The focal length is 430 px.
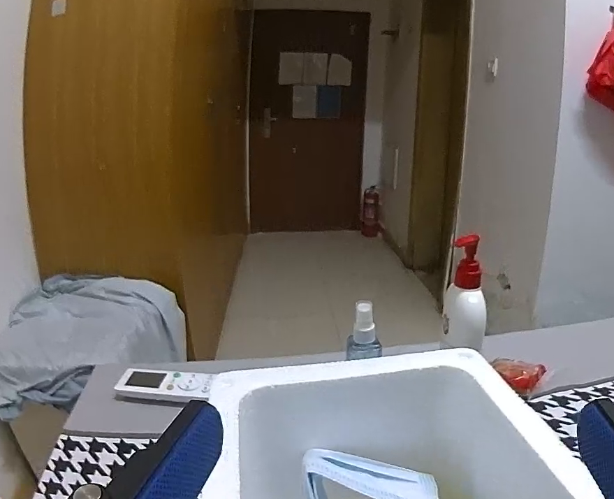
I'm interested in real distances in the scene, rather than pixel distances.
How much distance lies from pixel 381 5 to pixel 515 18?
236.6 cm

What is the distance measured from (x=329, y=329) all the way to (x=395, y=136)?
5.899 feet

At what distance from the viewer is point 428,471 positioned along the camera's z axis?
10.62 inches

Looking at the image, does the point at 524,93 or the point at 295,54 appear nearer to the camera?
the point at 524,93

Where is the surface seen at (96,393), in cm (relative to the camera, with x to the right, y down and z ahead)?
(-28.2, 17.5, 49.1)

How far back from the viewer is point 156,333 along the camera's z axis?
1.265 meters

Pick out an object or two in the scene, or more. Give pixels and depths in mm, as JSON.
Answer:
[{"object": "folded pale-blue face mask", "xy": [371, 474], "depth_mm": 227}, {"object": "white square foam box", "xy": [536, 420], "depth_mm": 192}]

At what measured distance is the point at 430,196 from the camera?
2.814 metres

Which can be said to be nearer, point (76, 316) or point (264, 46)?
point (76, 316)

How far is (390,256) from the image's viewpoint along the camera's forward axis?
3324mm

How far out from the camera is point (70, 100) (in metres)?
1.237

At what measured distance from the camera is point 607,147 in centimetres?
125.6

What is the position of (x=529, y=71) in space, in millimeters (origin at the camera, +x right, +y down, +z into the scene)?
(815, -707, 1395)

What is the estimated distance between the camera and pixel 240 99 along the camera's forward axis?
10.578 feet

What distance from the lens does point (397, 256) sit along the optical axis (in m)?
3.323

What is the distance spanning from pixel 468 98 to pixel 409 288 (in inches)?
49.95

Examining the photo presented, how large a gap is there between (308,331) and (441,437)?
6.475 feet

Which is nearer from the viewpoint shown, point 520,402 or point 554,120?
point 520,402
